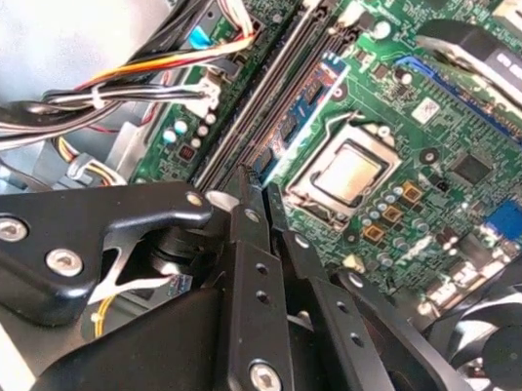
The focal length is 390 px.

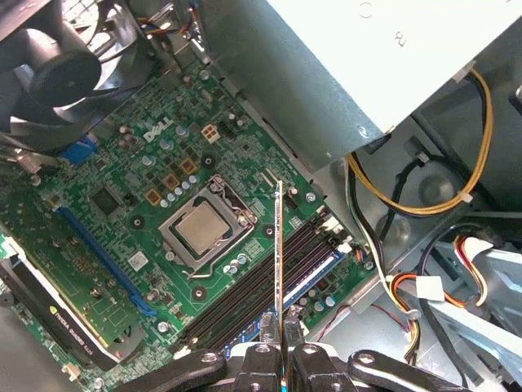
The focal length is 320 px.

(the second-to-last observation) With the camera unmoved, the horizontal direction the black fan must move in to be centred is left.
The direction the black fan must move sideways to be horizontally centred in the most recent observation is right.
